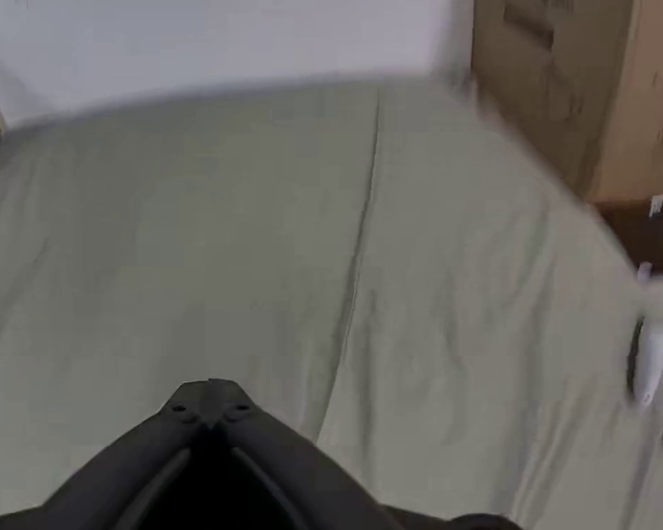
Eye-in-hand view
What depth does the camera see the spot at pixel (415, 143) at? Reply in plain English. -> Looks like 0.752 m.
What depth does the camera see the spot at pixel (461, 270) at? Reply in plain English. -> Looks like 0.531 m.
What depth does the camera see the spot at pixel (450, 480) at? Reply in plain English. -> Looks like 0.347 m.
